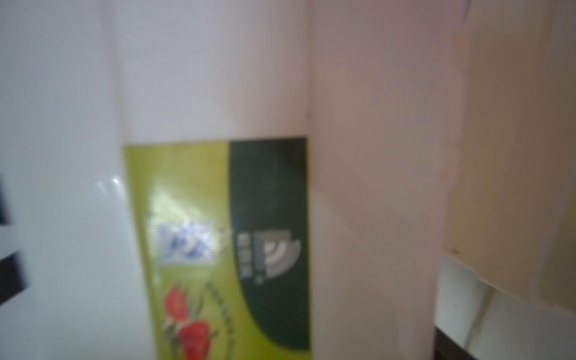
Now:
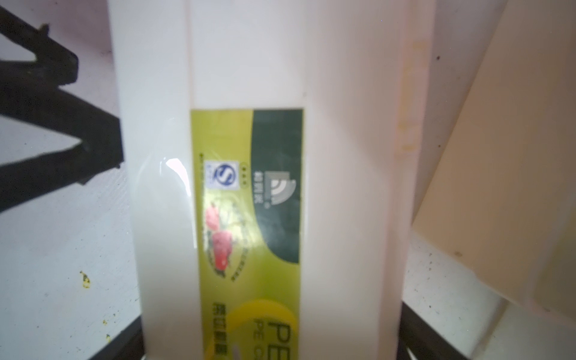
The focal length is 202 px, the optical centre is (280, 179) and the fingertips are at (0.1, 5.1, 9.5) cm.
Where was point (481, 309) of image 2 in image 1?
[473, 294]
